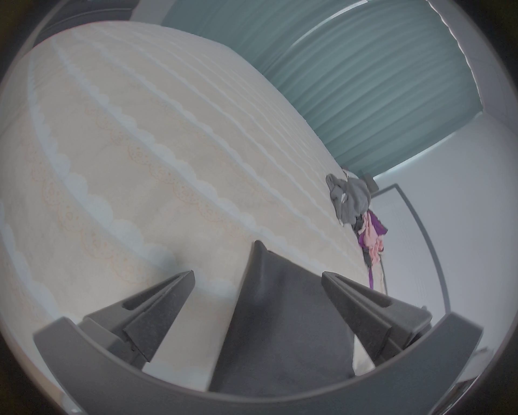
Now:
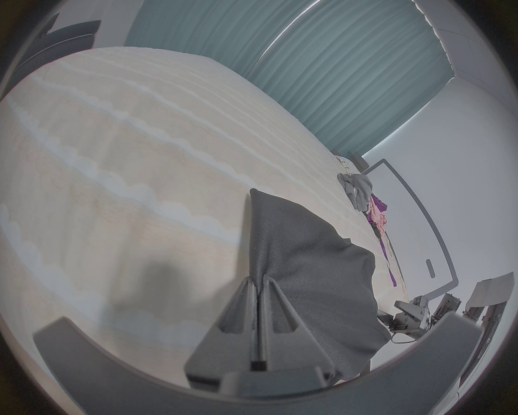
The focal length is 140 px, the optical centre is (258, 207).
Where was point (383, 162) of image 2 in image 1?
[394, 187]
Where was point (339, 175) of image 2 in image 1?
[329, 176]
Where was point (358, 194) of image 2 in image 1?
[347, 201]
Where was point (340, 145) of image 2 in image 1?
[352, 161]
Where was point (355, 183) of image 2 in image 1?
[347, 187]
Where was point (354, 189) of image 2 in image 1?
[344, 194]
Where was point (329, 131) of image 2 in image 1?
[342, 144]
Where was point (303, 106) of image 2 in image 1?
[318, 112]
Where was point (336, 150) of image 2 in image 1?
[346, 166]
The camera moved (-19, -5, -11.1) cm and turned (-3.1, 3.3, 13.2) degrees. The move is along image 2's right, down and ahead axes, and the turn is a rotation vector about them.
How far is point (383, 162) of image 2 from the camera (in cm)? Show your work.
Same point in image 1: (394, 187)
Lens distortion: too large to triangulate
Depth by eye ≈ 124.4 cm
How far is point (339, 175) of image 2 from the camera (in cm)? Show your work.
Same point in image 1: (329, 176)
Lens distortion: too large to triangulate
Depth by eye ≈ 63.1 cm
